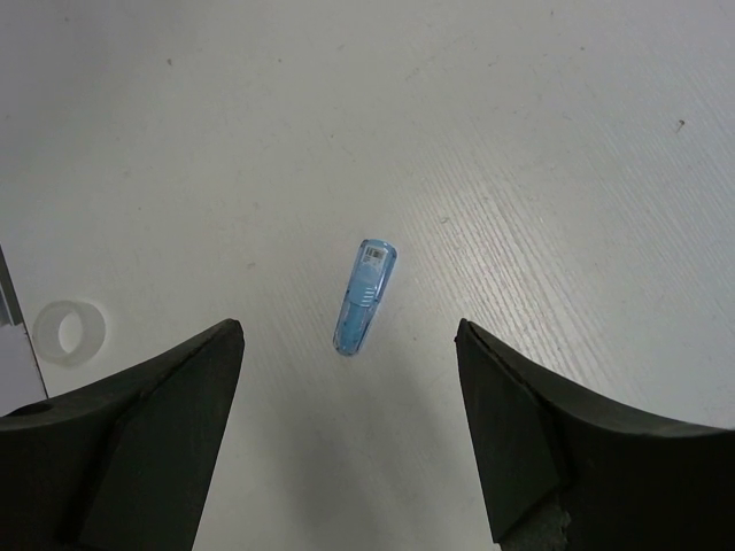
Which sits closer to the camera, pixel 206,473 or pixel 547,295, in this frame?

Pixel 206,473.

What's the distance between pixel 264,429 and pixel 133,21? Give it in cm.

Roughly 37.6 centimetres.

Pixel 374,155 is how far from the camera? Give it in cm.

Roughly 34.7 centimetres.

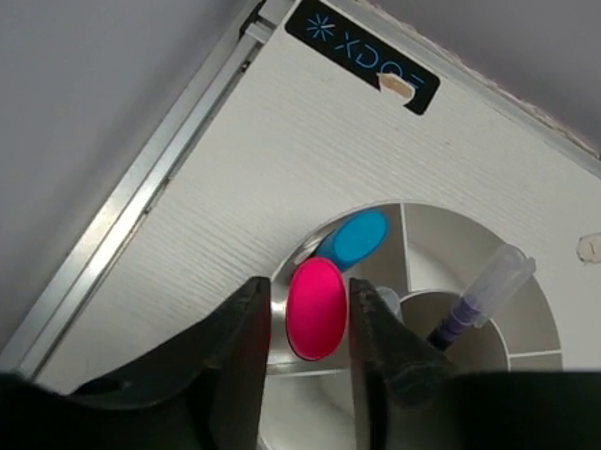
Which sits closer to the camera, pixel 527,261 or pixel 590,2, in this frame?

Pixel 527,261.

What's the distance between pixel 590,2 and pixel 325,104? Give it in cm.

Roughly 16.8 centimetres.

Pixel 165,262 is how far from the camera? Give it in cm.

Roughly 31.5 centimetres.

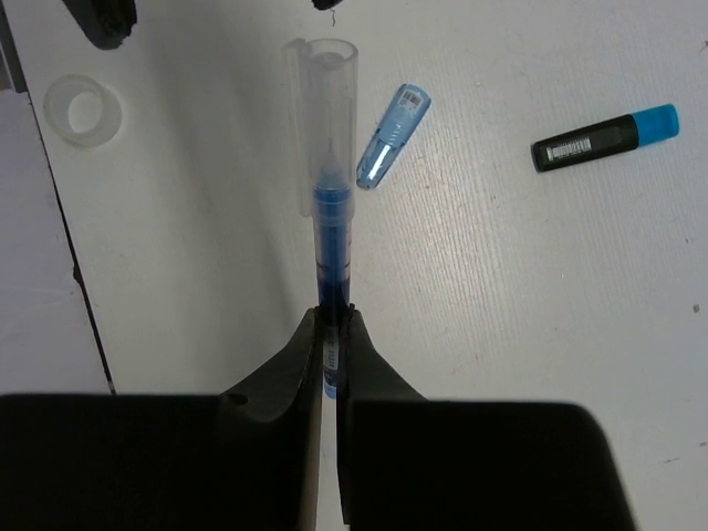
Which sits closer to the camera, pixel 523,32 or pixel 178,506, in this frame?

Pixel 178,506.

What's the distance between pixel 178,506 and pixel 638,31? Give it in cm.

Roughly 43.4 centimetres.

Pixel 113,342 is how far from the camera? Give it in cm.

Roughly 35.8 centimetres.

